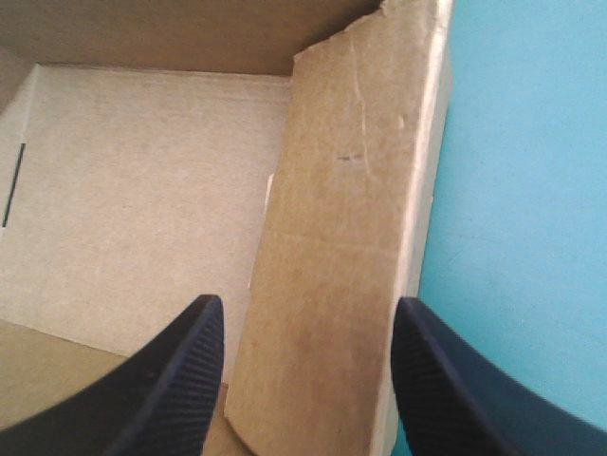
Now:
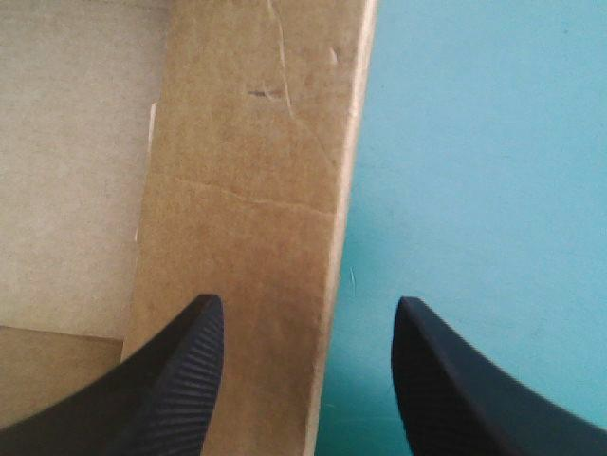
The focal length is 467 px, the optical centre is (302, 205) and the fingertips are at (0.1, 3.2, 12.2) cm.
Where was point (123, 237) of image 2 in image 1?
[240, 290]
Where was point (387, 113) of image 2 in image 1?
[484, 186]
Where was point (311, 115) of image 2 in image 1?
[383, 171]
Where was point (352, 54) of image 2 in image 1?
[415, 119]
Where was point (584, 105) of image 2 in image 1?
out of view
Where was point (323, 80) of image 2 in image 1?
[393, 142]
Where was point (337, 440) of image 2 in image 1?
out of view
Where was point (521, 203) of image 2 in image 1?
out of view
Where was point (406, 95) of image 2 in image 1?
[502, 169]
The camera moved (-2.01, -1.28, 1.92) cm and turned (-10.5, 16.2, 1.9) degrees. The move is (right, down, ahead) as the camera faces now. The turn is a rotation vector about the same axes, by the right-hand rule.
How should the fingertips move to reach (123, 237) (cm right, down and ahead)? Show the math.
Match in image 1: (240, 290)
Lens distortion: small
With the camera's turn undone = (240, 290) rotated by (10.5, -16.2, -1.9) degrees = (100, 211)
Shift in y = 211 − 237 = -26 px
Pixels from centre = 211 − 205 = 6 px
Depth = (focal length × move down − pixels from centre × move ahead) ÷ shift = (467 × (-1.28) − 6 × 1.92) ÷ (-26) = (-597.76 − 11.52) ÷ (-26) = -609.28 ÷ (-26) = 23.4 cm
Right of the camera ≈ -8.9 cm
Down from the camera ≈ 1.5 cm
From the fingertips = (right, down, depth) − fingertips = (-8.9, 1.5, 23.4) − (0.1, 3.2, 12.2) = (-9.0, -1.7, 11.2) cm
If I closed now, would that point be between the fingertips? no
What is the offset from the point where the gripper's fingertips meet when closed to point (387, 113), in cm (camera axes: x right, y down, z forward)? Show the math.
Match in image 1: (484, 186)
Lens distortion: small
With the camera's turn undone = (484, 186) rotated by (10.5, -16.2, -1.9) degrees = (344, 99)
Shift in x = 344 − 387 = -43 px
Pixels from centre = 344 − 302 = 42 px
Depth = (focal length × move right − pixels from centre × move ahead) ÷ shift = (467 × (-2.01) − 42 × 1.92) ÷ (-43) = (-938.67 − 80.64) ÷ (-43) = -1019.31 ÷ (-43) = 23.7 cm
Right of the camera = (x − centre x) × depth ÷ focal length = (387 − 302) × 23.7 ÷ 467 = 4.3 cm
Down from the camera = (y − centre y) × depth ÷ focal length = (113 − 205) × 23.7 ÷ 467 = -4.7 cm
From the fingertips = (right, down, depth) − fingertips = (4.3, -4.7, 23.7) − (0.1, 3.2, 12.2) = (4.2, -7.9, 11.5) cm
If I closed now, would that point be between the fingertips? no
